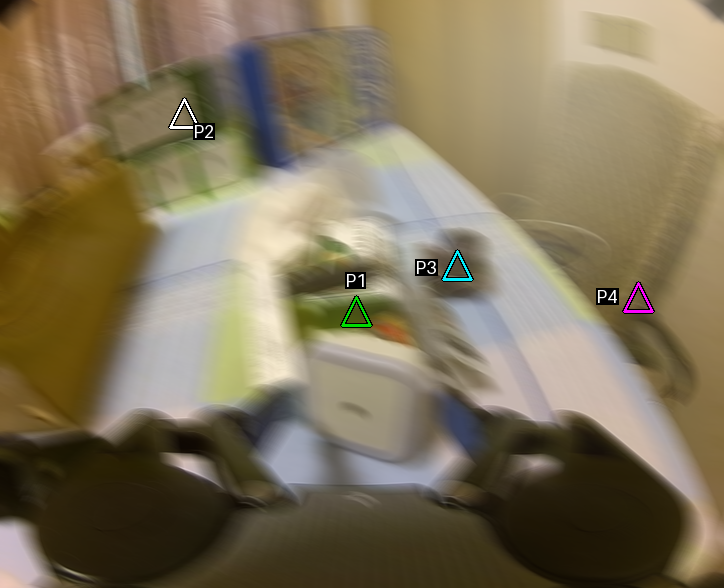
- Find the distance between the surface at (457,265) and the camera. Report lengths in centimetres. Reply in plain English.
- The camera sees the surface at (457,265) at a depth of 25.1 cm.
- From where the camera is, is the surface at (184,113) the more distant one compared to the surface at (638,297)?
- no
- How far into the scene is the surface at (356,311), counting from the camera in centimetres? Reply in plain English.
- The surface at (356,311) appears at a camera distance of 24.9 cm.
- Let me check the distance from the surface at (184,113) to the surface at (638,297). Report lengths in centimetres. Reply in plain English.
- From the surface at (184,113) to the surface at (638,297) it is 90.1 cm.
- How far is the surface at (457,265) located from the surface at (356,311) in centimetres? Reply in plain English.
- Measured point to point, the surface at (457,265) and the surface at (356,311) are 8.5 cm apart.
